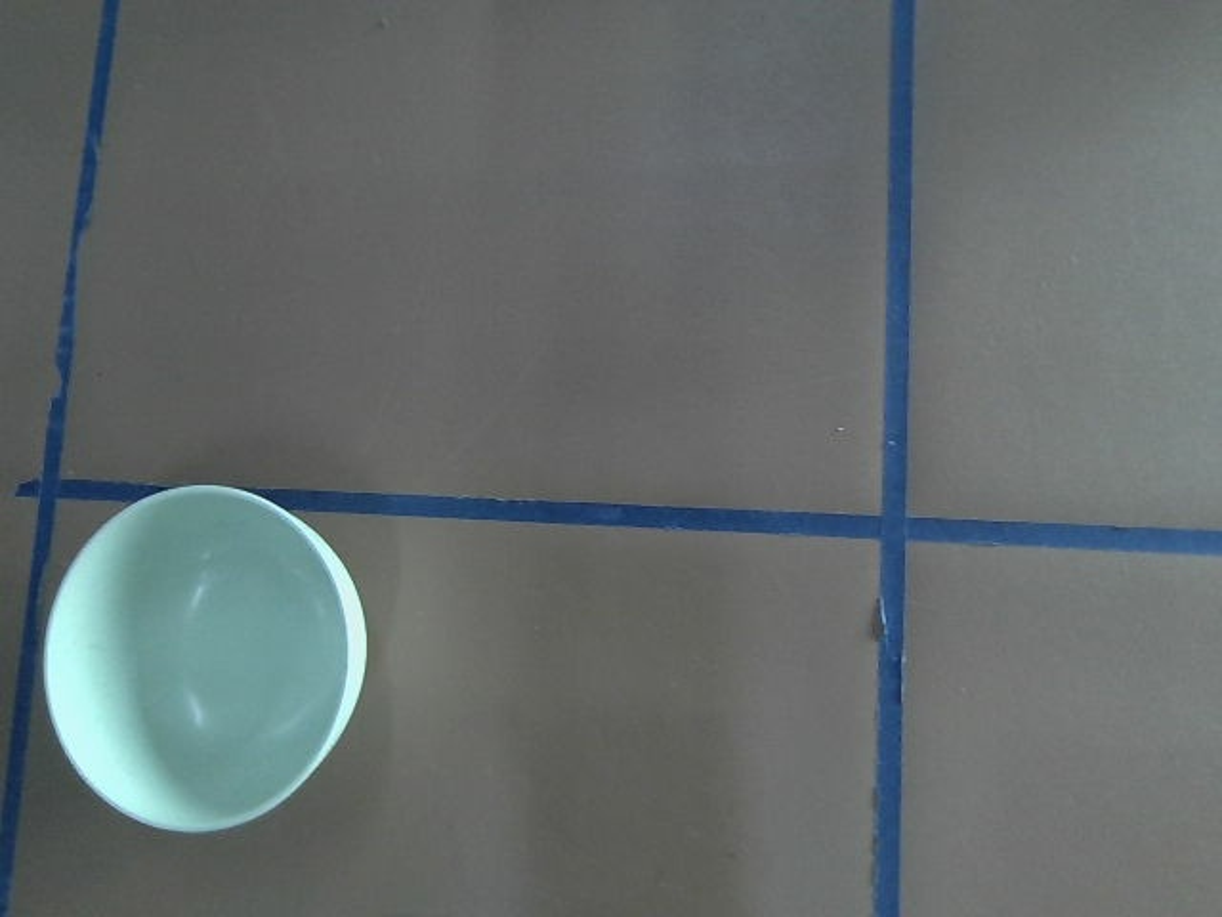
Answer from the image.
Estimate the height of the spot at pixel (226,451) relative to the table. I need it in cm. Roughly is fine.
0 cm

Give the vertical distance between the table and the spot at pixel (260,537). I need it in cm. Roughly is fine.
2 cm

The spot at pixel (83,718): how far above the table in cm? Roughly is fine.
4 cm

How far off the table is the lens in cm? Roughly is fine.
39 cm

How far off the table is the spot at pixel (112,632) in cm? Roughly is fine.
3 cm

